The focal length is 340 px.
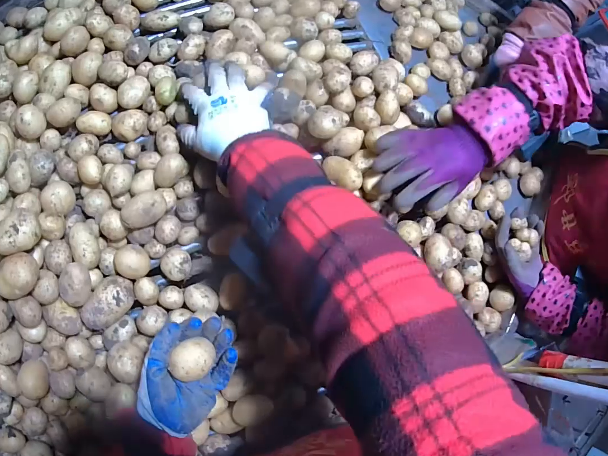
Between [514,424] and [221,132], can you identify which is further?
[221,132]

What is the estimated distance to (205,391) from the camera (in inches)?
14.24

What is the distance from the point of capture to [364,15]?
0.593 m

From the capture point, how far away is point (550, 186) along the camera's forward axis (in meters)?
0.597

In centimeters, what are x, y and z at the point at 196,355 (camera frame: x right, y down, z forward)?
(-11.6, 13.6, 34.0)

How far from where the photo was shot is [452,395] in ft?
0.504

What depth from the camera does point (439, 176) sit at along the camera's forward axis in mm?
420

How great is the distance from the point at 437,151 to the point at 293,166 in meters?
0.219

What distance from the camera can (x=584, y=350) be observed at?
16.69 inches

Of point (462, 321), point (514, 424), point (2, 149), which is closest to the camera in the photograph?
point (514, 424)

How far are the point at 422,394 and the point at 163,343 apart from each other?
0.281m

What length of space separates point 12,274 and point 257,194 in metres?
0.307

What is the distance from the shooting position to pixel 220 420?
0.428 m

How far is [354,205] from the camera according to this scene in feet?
0.901

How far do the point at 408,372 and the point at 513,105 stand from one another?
1.330ft

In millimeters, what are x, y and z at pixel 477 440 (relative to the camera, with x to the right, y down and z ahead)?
(91, 105, 134)

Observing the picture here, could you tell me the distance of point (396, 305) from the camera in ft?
0.663

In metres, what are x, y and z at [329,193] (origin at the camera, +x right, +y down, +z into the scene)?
(0.021, -0.028, 0.280)

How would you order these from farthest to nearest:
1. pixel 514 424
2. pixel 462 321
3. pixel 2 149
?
pixel 2 149
pixel 462 321
pixel 514 424

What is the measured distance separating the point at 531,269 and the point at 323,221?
1.487ft

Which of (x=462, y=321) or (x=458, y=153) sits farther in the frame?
(x=458, y=153)

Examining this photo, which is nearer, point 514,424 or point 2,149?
point 514,424

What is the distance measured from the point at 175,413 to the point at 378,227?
29.0 centimetres
